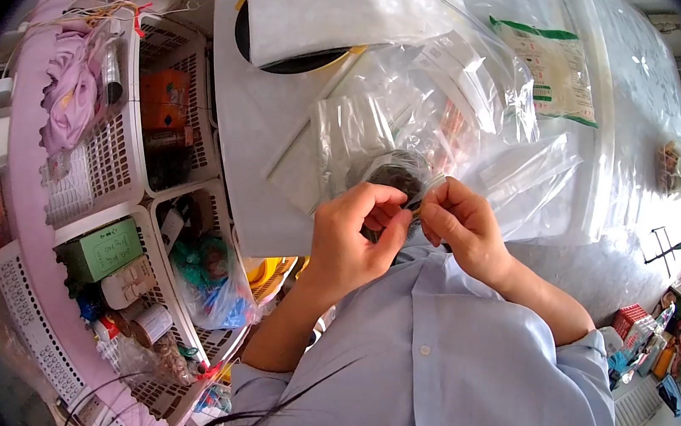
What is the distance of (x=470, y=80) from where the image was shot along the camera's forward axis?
0.229m

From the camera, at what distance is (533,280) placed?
8.45 inches

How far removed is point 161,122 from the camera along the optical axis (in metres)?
0.645

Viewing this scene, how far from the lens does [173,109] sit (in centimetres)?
67.5

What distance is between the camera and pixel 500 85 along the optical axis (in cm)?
23.1

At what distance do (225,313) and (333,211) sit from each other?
2.403 ft

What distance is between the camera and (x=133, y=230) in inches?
19.36

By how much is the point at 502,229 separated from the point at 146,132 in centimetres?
96.4

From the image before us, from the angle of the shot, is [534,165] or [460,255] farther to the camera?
[534,165]

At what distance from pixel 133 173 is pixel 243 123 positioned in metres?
0.330

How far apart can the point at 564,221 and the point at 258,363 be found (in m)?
0.590

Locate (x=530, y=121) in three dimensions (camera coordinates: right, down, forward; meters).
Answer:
(0.271, -0.137, 0.279)

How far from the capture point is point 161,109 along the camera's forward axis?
0.632 meters

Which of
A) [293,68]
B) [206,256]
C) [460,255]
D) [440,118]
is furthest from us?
[206,256]

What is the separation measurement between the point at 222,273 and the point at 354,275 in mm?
704

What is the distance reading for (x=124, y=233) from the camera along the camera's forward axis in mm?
463

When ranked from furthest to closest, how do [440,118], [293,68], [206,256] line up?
[206,256]
[440,118]
[293,68]

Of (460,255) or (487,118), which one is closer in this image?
(460,255)

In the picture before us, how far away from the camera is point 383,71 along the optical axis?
12.49 inches

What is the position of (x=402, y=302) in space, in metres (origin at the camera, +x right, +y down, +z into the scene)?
(0.064, 0.092, 0.251)

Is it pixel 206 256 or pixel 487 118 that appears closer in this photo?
pixel 487 118

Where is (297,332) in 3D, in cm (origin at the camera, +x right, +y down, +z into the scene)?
(-4.8, 13.0, 25.8)

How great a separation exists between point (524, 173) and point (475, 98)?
0.212 metres
